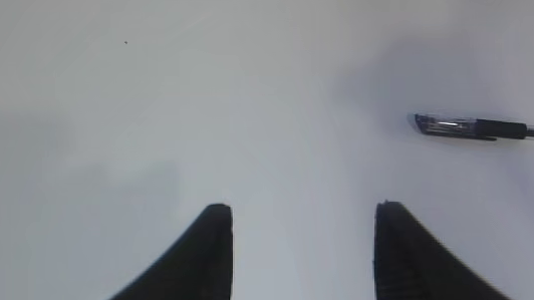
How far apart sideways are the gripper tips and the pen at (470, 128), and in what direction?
Around 10.9 cm to the right.

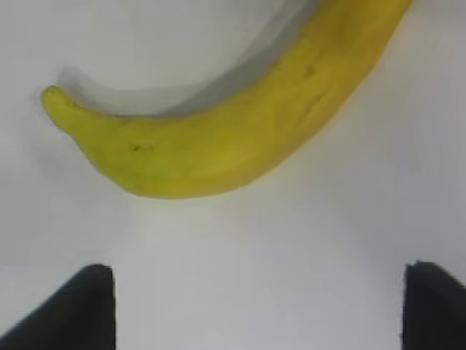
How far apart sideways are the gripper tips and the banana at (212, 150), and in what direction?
Around 1.8 cm to the left.

